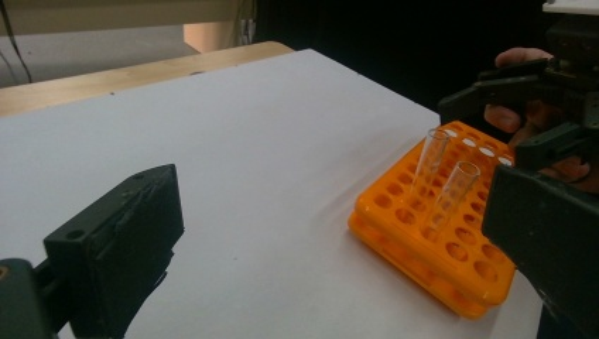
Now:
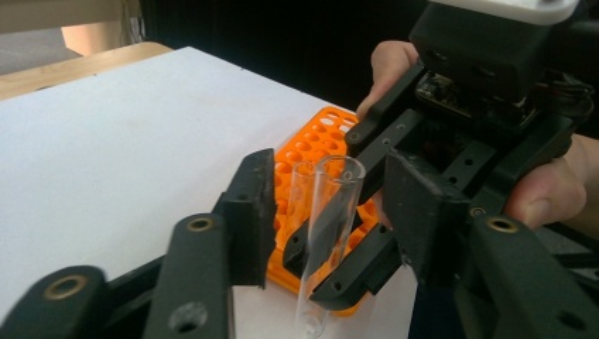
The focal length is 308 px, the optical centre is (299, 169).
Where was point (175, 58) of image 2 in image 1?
[299, 58]
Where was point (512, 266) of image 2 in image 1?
on the gripper
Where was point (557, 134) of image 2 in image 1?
out of view
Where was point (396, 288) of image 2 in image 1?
[519, 309]
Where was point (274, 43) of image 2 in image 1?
[375, 52]
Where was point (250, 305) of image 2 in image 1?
[377, 288]
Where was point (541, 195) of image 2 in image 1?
out of view
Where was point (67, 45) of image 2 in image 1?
[185, 40]
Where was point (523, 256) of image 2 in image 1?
on the gripper
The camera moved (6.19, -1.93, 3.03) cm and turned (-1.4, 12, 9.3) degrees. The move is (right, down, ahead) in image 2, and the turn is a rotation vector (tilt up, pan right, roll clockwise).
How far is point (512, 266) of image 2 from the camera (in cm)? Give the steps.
In image 1: it moves with the camera, so can't triangulate
Depth by eye ~ 5.5 cm
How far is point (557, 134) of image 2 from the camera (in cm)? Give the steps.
In image 1: out of view, so can't triangulate
Depth by eye ~ 11.7 cm
